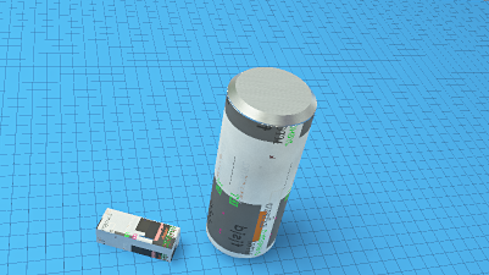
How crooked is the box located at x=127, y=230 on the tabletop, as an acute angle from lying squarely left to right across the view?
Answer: 13°
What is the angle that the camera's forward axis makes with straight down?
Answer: 49°
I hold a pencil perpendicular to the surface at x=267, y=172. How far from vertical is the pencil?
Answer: 90°
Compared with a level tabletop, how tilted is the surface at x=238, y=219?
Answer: 90°
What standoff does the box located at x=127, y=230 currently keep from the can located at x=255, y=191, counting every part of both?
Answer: 20 mm
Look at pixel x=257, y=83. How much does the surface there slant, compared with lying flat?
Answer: 0°
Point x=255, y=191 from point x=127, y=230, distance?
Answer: 99 mm
